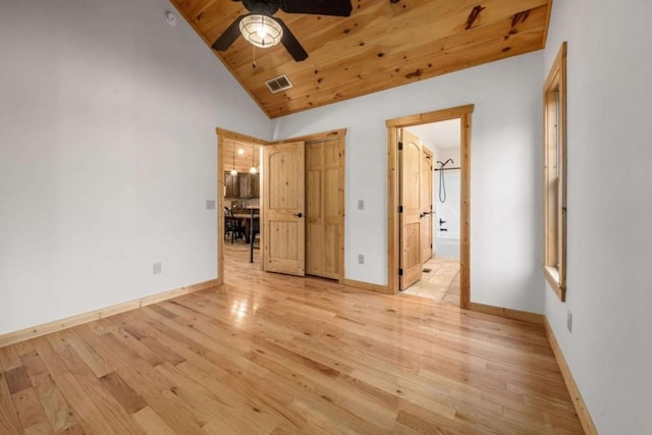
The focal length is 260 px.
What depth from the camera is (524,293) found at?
2521 mm

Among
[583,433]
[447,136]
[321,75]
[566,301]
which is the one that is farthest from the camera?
[447,136]

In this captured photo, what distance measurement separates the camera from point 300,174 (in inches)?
159

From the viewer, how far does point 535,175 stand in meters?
2.44

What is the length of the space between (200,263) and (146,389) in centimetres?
202

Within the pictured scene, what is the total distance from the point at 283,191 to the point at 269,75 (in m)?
1.64

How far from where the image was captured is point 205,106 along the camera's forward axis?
11.4 feet

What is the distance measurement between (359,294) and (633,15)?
2970mm

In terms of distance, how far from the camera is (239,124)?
3898 millimetres

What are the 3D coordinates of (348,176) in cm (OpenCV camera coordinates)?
(32, -56, 363)

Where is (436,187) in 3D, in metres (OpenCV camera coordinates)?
(2.81, -0.75, 6.70)

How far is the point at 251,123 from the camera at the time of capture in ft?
13.4

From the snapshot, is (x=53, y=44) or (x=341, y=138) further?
(x=341, y=138)

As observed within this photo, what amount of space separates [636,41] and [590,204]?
2.49ft

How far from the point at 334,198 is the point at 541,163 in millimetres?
2372

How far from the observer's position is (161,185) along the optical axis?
3.07 metres

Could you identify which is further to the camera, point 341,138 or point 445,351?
point 341,138

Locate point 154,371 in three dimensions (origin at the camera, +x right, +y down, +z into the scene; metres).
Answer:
(-1.15, 1.03, 1.76)

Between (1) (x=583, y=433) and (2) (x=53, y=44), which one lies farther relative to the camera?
(2) (x=53, y=44)

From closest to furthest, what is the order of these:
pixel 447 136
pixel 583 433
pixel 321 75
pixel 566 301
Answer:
pixel 583 433, pixel 566 301, pixel 321 75, pixel 447 136

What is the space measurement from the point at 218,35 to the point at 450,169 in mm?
5566

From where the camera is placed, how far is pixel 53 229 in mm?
2346

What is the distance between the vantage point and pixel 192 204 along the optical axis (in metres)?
3.38
